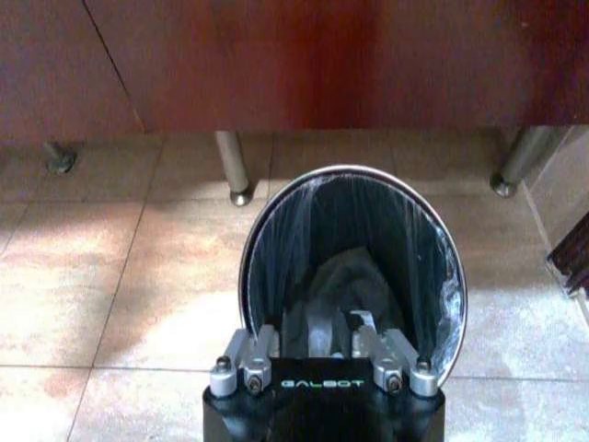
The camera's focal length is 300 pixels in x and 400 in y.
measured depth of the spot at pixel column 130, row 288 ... 62.8 cm
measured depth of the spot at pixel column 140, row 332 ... 58.4 cm
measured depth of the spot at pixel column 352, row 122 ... 51.0 cm
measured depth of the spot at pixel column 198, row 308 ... 59.8 cm
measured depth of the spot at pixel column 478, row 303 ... 56.4 cm
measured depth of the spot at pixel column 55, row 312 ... 61.4 cm
